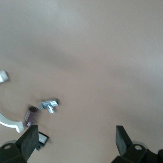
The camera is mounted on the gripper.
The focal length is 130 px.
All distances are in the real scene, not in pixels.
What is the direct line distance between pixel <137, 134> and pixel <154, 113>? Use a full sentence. A straight line from pixel <137, 134> to pixel <154, 113> would be 81 millimeters long.
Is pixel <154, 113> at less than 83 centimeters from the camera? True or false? true
